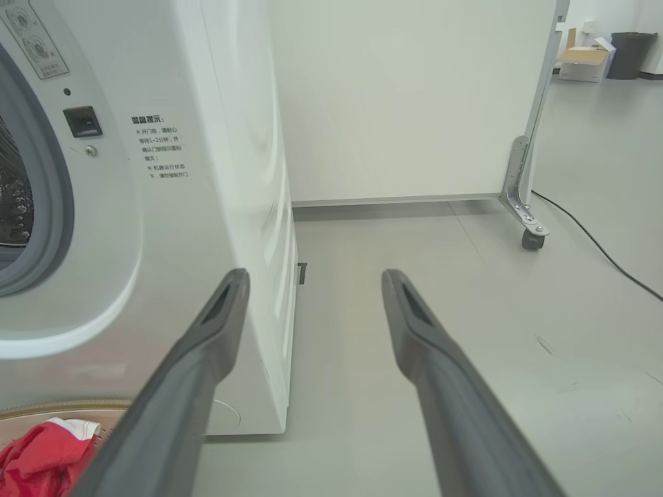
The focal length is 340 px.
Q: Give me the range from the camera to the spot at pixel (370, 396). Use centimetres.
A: 55.0 cm
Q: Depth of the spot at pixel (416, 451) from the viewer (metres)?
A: 0.472 m
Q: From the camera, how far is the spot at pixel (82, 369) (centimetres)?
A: 36.3 cm
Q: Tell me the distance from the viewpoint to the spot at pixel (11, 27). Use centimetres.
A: 20.8 cm
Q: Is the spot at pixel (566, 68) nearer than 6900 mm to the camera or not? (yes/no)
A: yes
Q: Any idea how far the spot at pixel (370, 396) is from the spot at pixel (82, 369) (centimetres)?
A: 42.1 cm
